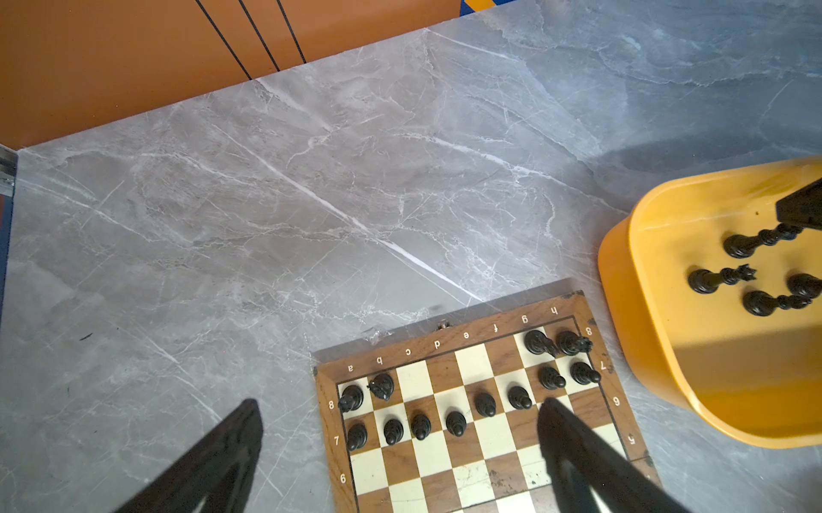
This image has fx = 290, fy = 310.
Relative to the yellow tray at column 734, row 366, is steering to the right a move toward or away from it?
Answer:
toward
Which side of the image centre is crowded by the yellow tray at column 734, row 366, left or right?
Answer:
right
